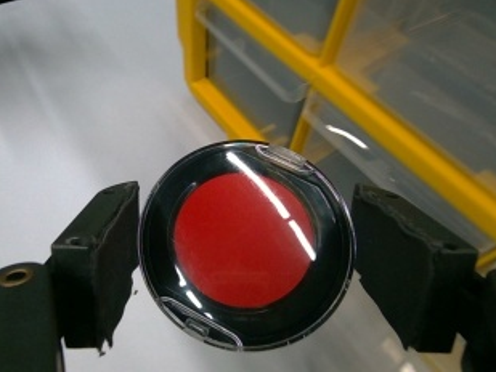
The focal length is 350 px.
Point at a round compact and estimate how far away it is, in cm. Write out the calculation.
Pixel: (246, 236)
Opposite edges: (140, 246), (353, 246)
Apparent size = 353 - 140 = 213 px
Physical size ≈ 5.0 cm
Depth = focal length * physical size / apparent size = 350 * 5.0 / 213 = 8.2 cm
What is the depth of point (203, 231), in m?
0.082
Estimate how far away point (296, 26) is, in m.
0.199
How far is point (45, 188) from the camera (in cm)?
28.7
